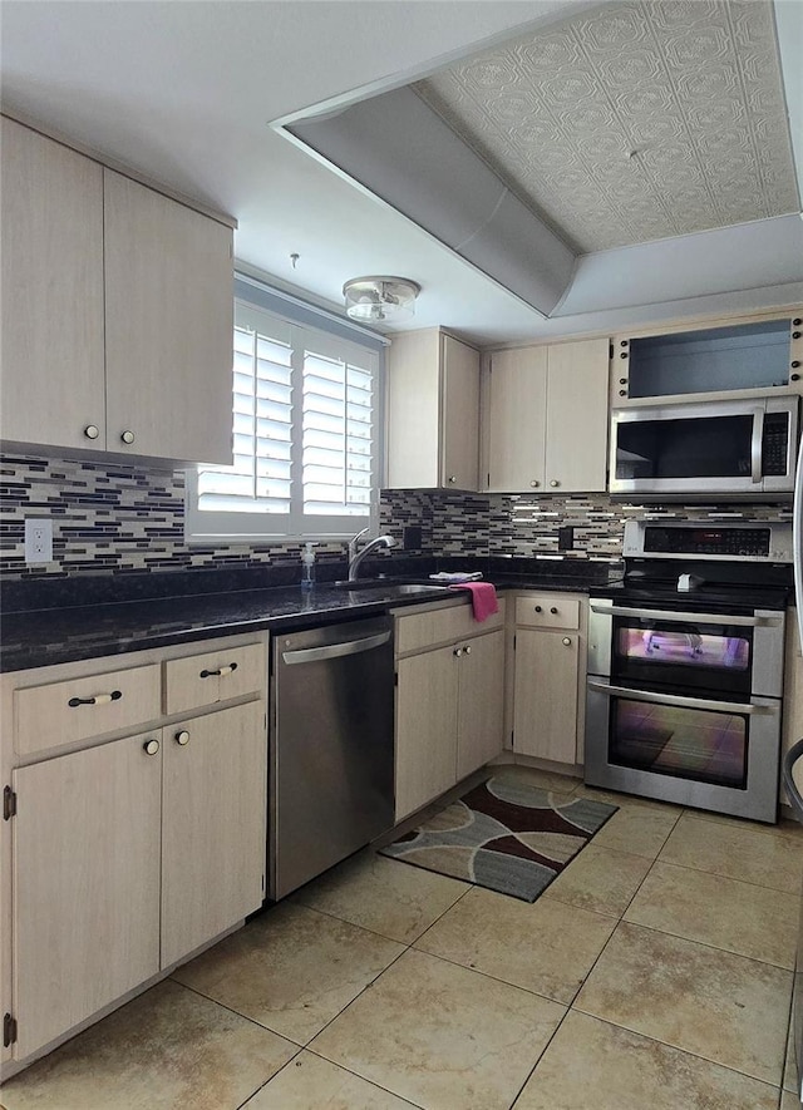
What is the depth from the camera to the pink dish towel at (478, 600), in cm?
308.7
